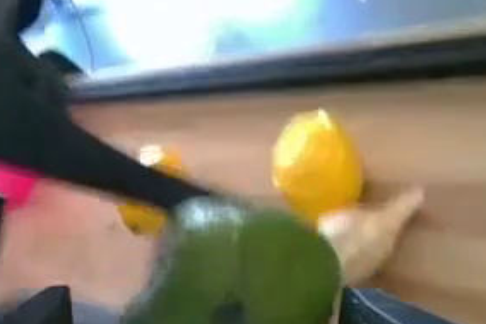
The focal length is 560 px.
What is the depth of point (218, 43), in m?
2.139
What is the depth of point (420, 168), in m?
0.308
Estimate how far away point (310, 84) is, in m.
0.393
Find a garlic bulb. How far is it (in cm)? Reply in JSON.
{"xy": [361, 230], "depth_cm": 27.7}
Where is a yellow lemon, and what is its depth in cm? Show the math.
Position in the image: (315, 160)
Edges: (274, 183), (353, 146)
Span in the image = √((353 - 274)² + (183 - 146)²) = 87 px
True span ≈ 4.7 cm
Distance from the camera = focal length × true span / span in the image = 560 × 4.7 / 87 = 30.3 cm
